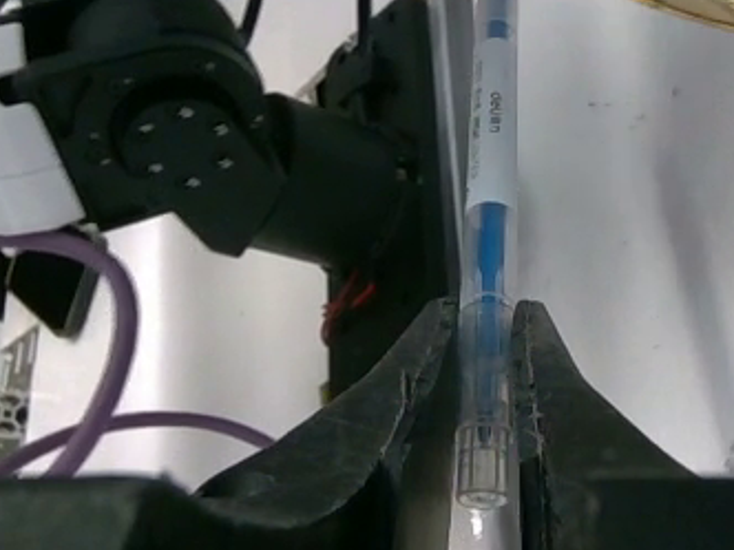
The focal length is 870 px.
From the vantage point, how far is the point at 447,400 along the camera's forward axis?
0.12m

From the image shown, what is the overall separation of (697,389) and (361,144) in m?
0.17

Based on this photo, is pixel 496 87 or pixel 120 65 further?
pixel 120 65

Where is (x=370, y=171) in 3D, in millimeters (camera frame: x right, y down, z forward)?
(2, -41, 348)

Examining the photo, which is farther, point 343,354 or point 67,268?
point 67,268

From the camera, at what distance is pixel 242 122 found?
0.30 meters

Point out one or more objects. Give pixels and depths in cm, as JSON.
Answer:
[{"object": "blue pen", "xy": [494, 193], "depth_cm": 16.9}]

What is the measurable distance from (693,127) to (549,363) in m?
0.18

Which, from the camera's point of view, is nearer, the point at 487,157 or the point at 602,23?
the point at 487,157

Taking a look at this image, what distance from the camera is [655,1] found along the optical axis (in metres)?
0.14

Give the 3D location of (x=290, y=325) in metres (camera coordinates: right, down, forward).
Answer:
(-0.037, 0.025, 0.454)

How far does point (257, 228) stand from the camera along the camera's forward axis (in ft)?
1.08

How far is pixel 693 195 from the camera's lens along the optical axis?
258mm

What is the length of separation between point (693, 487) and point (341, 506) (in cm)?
3.6

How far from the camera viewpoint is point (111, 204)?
11.94 inches

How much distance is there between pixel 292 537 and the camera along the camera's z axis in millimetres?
49

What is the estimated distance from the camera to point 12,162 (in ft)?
0.94

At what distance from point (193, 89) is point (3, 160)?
6.0 centimetres
